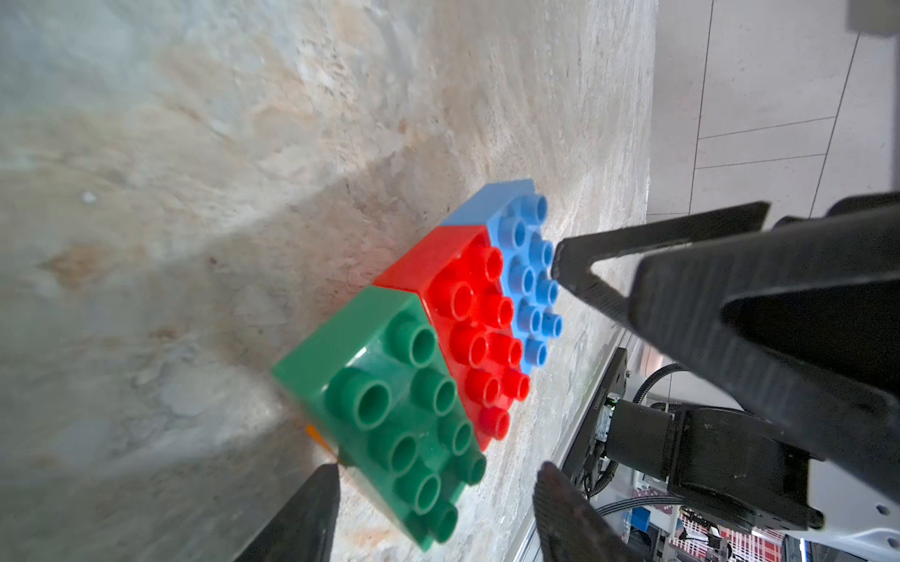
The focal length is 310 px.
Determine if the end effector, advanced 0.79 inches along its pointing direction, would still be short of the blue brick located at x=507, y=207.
yes
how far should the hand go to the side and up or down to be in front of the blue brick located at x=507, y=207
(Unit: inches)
right 1.0, up 2.5
